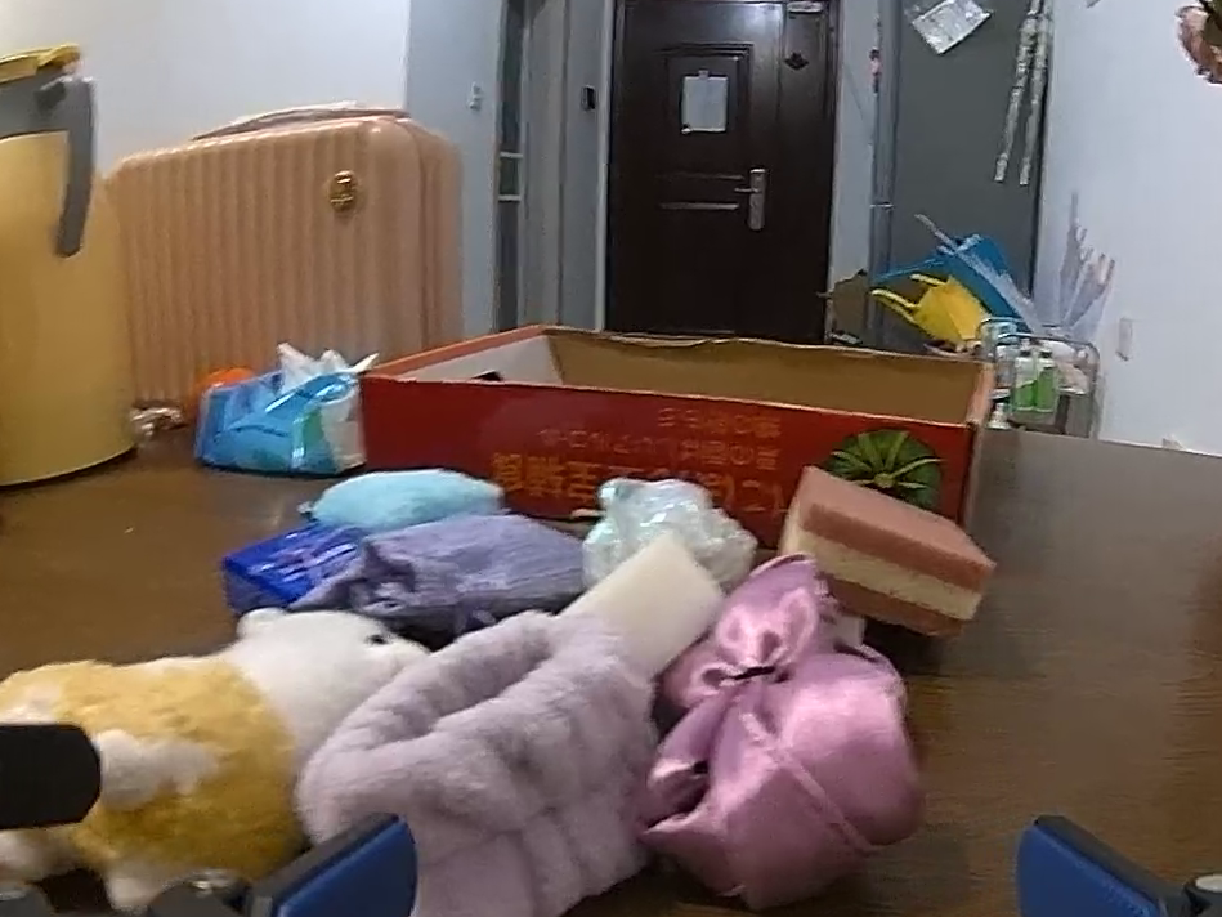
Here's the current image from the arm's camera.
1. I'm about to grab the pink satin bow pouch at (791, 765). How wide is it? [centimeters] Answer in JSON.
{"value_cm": 7.4}
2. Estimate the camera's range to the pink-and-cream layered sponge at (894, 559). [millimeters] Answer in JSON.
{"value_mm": 323}
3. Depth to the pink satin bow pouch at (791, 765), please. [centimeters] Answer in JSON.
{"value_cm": 20.8}
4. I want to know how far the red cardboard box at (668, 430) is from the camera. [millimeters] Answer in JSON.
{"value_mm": 441}
